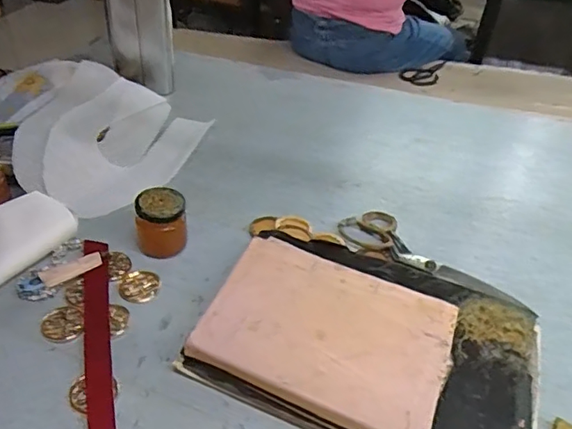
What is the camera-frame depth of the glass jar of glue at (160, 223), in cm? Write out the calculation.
Edge pixels: (160, 186), (160, 259)
Real size across the line of sight ≈ 8.8 cm
Size in the image = 259 - 186 = 73 px
Focal length ≈ 530 px
Distance from the camera = focal length * real size / size in the image = 530 * 8.8 / 73 = 63.9 cm
